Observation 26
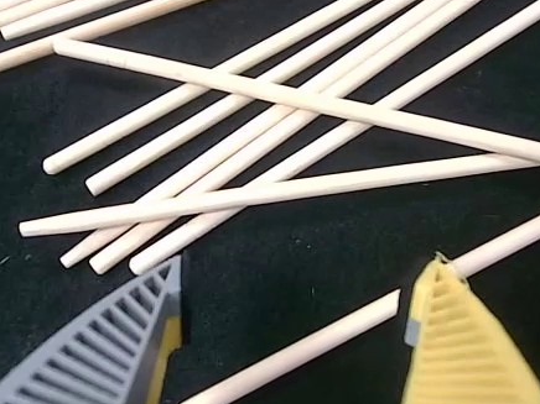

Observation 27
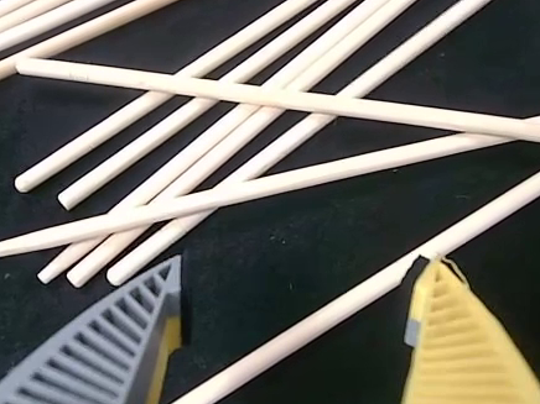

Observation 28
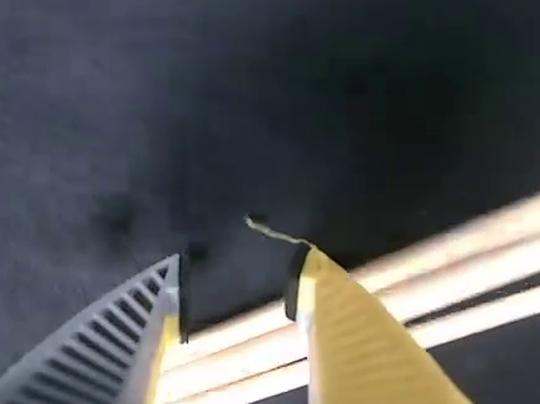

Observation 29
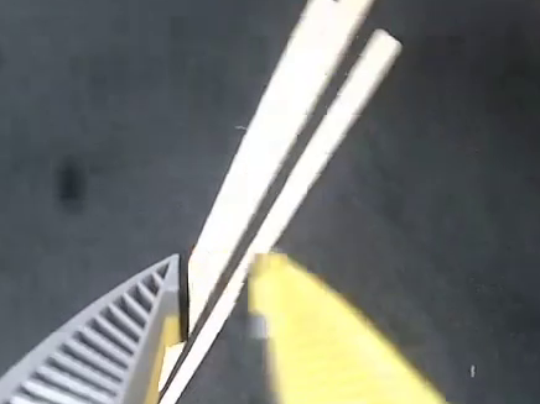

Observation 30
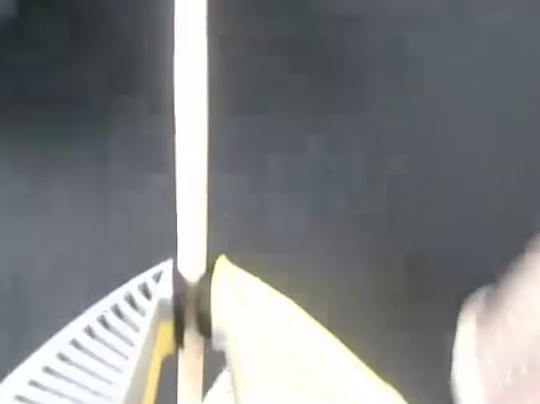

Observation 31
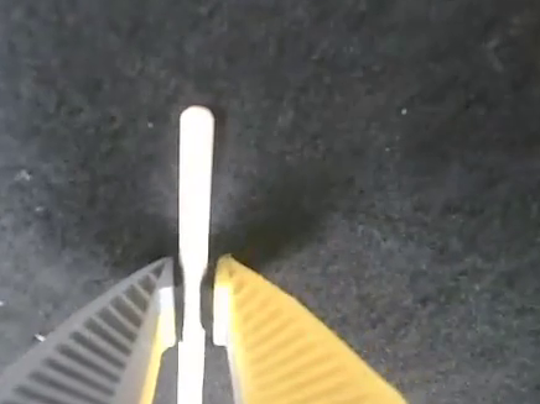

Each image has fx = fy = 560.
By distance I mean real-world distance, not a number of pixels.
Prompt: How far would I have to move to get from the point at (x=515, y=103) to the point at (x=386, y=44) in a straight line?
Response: 3.6 centimeters

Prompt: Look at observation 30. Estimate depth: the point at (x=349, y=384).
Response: 9.3 centimeters

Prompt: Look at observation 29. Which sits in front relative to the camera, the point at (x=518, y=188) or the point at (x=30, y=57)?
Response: the point at (x=518, y=188)

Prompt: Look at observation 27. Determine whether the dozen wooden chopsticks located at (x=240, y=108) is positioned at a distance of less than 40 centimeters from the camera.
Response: yes

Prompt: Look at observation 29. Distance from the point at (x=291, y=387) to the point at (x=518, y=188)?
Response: 16.4 centimeters

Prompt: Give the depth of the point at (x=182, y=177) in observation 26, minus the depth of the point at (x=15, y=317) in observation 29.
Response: -10.1 centimeters

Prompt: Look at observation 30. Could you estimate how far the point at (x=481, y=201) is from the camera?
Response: 26.8 centimeters

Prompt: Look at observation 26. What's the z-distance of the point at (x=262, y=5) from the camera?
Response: 19.4 centimeters

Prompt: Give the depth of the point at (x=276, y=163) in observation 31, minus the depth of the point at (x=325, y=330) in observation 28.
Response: 2.6 centimeters

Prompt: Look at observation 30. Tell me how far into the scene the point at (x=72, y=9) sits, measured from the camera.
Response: 30.0 centimeters

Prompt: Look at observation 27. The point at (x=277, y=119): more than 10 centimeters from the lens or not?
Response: yes

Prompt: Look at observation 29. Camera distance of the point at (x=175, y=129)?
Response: 25.0 centimeters

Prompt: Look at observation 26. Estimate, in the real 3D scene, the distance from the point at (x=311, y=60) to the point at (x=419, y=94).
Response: 3.6 centimeters

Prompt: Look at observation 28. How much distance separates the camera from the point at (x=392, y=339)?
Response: 10.8 centimeters

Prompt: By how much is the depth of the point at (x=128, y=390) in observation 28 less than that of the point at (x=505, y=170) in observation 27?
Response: 8.1 centimeters

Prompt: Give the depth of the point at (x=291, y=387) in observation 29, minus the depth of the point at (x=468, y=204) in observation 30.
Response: -17.6 centimeters

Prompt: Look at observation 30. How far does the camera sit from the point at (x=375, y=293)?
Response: 26.3 centimeters

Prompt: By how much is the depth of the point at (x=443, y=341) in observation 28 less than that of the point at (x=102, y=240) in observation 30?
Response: 11.7 centimeters

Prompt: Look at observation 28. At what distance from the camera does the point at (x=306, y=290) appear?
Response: 12.9 centimeters

